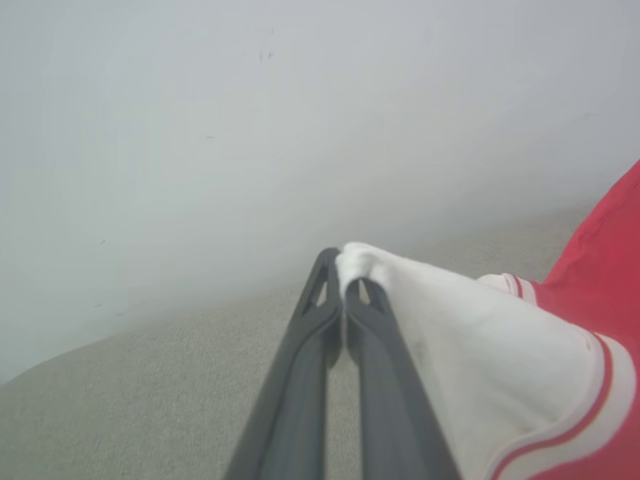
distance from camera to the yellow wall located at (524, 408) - Not in this picture
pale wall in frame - Yes
